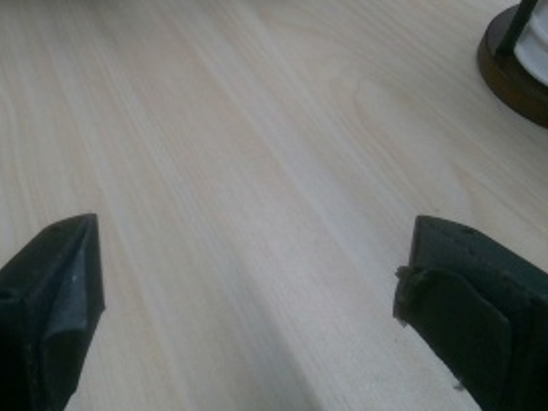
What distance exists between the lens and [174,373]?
0.492 feet

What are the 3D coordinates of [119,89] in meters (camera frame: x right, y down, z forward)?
(-0.086, -0.065, 0.236)

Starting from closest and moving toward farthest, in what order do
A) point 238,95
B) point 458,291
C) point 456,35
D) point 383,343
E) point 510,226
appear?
point 458,291, point 383,343, point 510,226, point 238,95, point 456,35

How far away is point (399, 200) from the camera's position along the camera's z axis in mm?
199

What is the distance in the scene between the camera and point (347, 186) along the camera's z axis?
0.202 meters

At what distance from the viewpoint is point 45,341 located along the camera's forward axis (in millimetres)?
64

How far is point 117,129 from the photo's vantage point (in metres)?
0.217

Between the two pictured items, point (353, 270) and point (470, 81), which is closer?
point (353, 270)

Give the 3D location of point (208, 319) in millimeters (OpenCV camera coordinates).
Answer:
(-25, 43, 162)

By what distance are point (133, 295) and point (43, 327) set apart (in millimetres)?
104

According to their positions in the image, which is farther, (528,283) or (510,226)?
(510,226)

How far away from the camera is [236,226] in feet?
0.613

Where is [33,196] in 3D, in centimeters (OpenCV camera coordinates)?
(-11.2, -0.4, 19.1)

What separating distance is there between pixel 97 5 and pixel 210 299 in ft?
0.753

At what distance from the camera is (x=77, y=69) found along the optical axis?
24.5 centimetres

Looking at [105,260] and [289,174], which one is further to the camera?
[289,174]

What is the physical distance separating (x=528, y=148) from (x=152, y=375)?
19.4 cm

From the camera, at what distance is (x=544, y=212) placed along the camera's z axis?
0.651ft

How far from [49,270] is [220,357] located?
3.87 inches

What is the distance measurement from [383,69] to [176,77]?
0.115m

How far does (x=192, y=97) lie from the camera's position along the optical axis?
233 millimetres

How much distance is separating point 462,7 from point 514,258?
0.837ft

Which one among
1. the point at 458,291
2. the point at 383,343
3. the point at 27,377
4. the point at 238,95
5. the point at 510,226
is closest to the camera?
the point at 27,377
